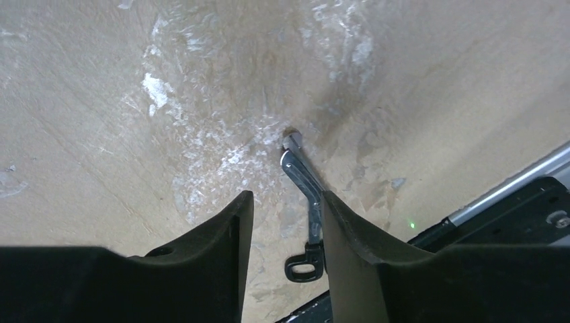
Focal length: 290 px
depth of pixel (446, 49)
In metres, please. roughly 0.138 m
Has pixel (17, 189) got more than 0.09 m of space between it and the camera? yes
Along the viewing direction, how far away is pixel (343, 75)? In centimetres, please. roughly 14.1 cm
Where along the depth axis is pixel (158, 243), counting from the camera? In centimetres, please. roughly 20.3 cm
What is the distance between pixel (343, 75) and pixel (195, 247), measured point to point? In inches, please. roughly 4.1 in
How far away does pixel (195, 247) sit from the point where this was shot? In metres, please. roughly 0.078 m
